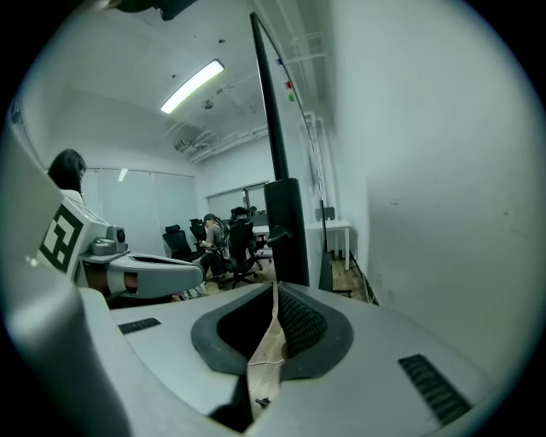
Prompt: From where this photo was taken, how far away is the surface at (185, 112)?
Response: 2.12 metres.

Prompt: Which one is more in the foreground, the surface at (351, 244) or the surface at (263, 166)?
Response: The surface at (351, 244).

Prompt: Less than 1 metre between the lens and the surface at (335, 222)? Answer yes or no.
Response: No.

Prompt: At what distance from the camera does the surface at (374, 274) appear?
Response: 1.12 metres.

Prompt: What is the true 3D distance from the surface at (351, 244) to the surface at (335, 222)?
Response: 0.58 metres.

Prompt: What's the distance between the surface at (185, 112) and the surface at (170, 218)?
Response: 2.57 metres.

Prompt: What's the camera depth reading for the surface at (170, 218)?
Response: 2.61 metres.

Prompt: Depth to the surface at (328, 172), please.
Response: 2.38 metres.

